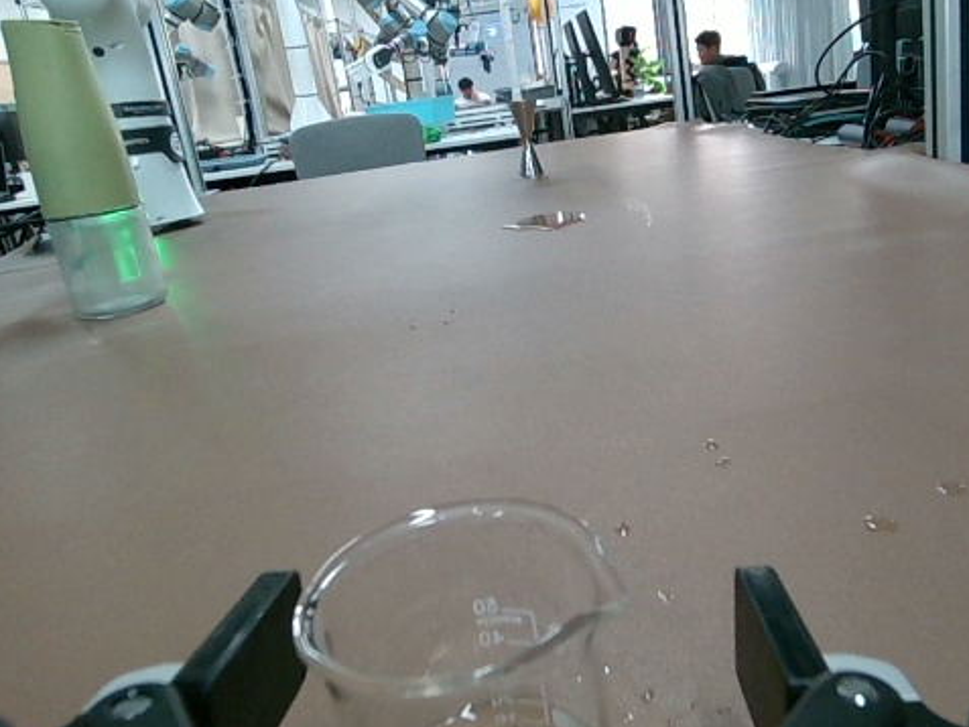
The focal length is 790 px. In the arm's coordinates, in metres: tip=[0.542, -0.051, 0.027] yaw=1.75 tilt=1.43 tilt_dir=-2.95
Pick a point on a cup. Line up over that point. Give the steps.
Cup: at (468, 658)
Going straight down, the gripper lands at: (537, 678)
Error right in the picture ≈ -0.016 m
Error up in the picture ≈ 0.004 m
Picture right, in the arm's axes = (cos(yaw), sin(yaw)) = (cos(1.75), sin(1.75)) = (-0.178, 0.984)
Picture up, in the arm's axes = (-sin(yaw), cos(yaw)) = (-0.984, -0.178)
Move = error right * picture right + error up * picture up = -0.016 * (-0.178, 0.984) + 0.004 * (-0.984, -0.178) = (-0.001, -0.016) m
Goal = tip + move = (0.542, -0.051) + (-0.001, -0.016) = (0.541, -0.067) m
Length of the move = sqrt((-0.001)^2 + (-0.016)^2) = 0.016 m
Lined up already (within 0.02 m)? 0.016 < 0.02, so yes
